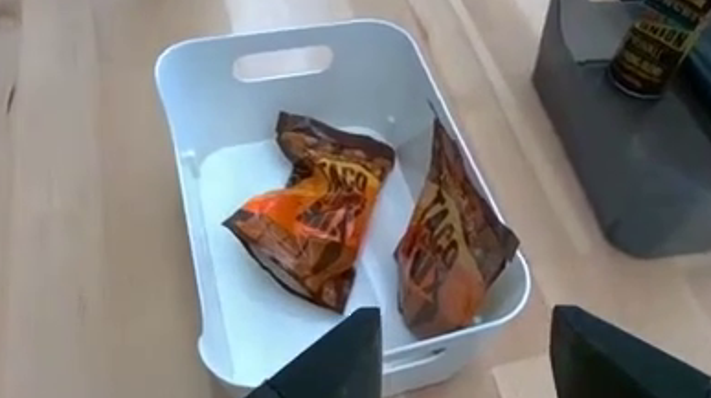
| the sachets at (454, 254) forward distance from tips along the gripper's axis | 15 cm |
